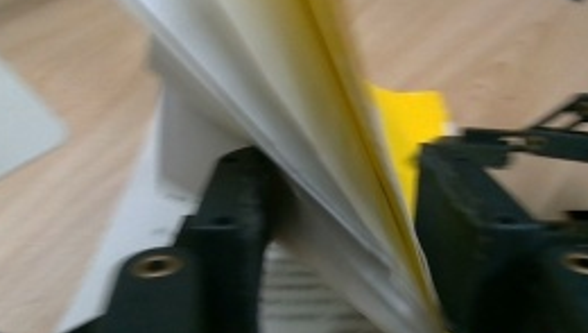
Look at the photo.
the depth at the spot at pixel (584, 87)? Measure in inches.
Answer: Roughly 14.1in
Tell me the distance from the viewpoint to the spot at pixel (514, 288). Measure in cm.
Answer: Roughly 7.9cm
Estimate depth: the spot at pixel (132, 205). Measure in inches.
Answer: Roughly 8.9in
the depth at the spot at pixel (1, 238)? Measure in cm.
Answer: Roughly 20.4cm
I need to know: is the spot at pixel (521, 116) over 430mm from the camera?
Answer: No
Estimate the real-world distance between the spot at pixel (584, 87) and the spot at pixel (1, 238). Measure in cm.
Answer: Roughly 38.0cm
